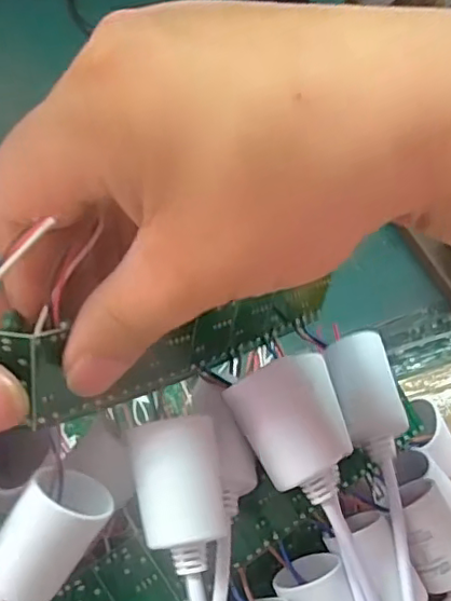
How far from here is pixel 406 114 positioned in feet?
0.513

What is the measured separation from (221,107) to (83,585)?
0.170 metres

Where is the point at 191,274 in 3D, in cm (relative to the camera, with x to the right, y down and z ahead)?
(-0.9, -0.5, 16.9)

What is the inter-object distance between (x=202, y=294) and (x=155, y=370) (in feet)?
0.211

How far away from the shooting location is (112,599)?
22.2cm

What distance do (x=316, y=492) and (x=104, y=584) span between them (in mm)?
88

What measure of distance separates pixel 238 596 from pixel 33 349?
0.416 ft

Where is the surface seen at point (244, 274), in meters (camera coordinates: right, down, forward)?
(0.005, -0.005, 0.168)

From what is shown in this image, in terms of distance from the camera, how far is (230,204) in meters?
0.158

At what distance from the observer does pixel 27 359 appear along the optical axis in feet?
0.625

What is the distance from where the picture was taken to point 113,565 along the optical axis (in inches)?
8.94

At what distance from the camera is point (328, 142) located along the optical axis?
15.4 centimetres

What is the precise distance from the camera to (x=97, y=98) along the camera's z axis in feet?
0.532

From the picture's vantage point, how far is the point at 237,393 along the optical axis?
0.228 metres

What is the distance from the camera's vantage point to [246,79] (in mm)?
153

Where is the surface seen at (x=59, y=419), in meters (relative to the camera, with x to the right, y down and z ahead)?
(-0.055, 0.041, 0.208)
